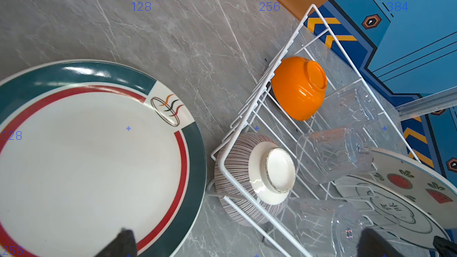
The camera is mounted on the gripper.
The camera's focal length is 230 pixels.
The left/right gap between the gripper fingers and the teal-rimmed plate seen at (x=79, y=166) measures 15.0 cm left.
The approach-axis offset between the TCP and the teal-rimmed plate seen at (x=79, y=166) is 10.3 cm.
